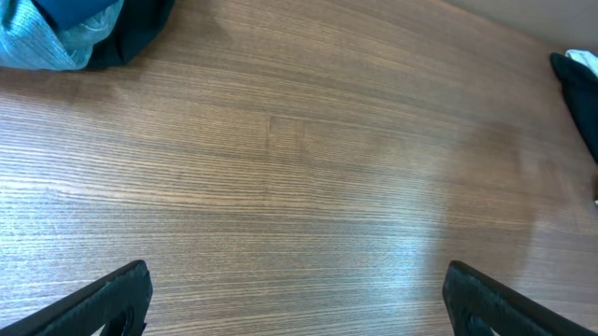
[request] Operator question: is the blue garment at column 35, row 48 to the gripper's left in this view? (Y/N)
[reply] Y.
[request] To aim the TCP right at the blue garment at column 35, row 48, is that up or down in the image? Answer in a sentence.
[reply] In the gripper's camera frame, the direction toward the blue garment at column 35, row 48 is up.
[request] tcp to the blue garment at column 35, row 48 along the approach axis, how far
Answer in a sentence.
[reply] The approach depth from the fingertips to the blue garment at column 35, row 48 is about 13.1 cm.
